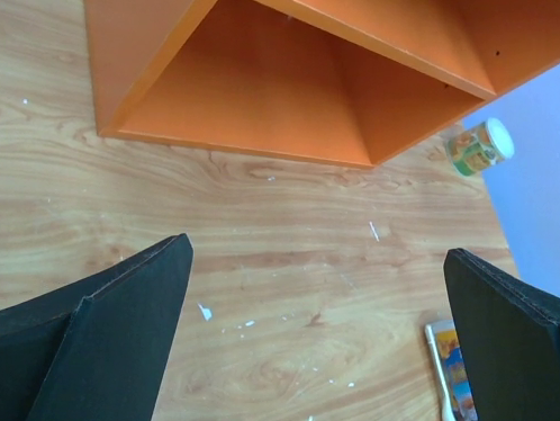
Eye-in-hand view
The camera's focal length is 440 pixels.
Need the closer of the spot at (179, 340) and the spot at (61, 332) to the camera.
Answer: spot at (61, 332)
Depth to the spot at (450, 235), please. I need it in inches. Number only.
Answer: 25.4
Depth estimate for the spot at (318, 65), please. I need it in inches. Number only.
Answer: 22.5
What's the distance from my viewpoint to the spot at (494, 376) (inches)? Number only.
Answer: 4.0
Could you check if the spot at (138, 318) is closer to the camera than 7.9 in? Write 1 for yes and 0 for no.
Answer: 1
